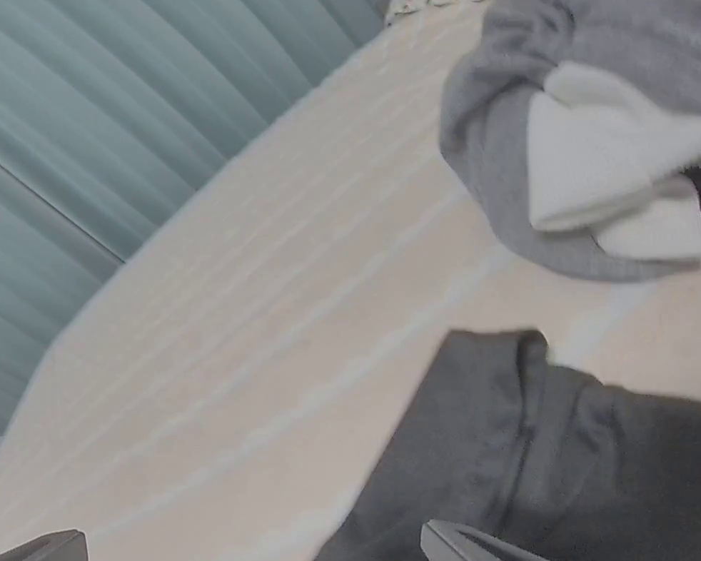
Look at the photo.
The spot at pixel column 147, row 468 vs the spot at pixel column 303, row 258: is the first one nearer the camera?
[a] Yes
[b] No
a
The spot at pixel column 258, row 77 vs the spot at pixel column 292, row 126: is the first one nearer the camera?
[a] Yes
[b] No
b
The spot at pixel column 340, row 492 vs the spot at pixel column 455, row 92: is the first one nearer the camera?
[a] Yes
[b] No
a
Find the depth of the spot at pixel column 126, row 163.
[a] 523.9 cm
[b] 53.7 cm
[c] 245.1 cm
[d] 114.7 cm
d
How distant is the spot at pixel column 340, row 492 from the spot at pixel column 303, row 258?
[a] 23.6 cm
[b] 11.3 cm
a
